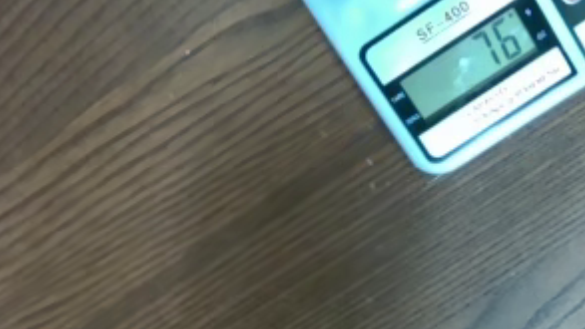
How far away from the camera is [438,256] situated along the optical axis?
280mm

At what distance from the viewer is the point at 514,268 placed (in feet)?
0.904

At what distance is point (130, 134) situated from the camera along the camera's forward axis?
0.291 m

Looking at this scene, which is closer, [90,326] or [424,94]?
[424,94]

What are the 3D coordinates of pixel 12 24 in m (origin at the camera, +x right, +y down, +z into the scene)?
(-0.113, -0.058, 0.289)

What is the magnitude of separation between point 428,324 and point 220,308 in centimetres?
9.3

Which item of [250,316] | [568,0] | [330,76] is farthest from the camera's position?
[250,316]

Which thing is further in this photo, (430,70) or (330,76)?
(330,76)

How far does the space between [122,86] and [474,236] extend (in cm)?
16.2

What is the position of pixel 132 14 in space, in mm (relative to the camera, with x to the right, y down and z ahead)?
(-64, -62, 280)

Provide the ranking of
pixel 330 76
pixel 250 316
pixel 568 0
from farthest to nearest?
pixel 250 316 > pixel 330 76 > pixel 568 0

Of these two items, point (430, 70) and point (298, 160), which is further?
point (298, 160)

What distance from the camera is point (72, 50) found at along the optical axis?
287mm

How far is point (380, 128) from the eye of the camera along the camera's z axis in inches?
10.75

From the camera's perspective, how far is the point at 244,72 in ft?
0.910

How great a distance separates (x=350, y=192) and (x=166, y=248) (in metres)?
0.084

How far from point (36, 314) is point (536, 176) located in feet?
0.752

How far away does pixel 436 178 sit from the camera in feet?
0.897

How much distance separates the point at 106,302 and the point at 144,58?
0.360 ft

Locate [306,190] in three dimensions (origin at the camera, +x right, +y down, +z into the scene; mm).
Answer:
(7, 11, 283)

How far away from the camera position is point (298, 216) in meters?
0.286

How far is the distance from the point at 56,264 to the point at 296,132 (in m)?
0.122

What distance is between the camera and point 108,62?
0.286 m
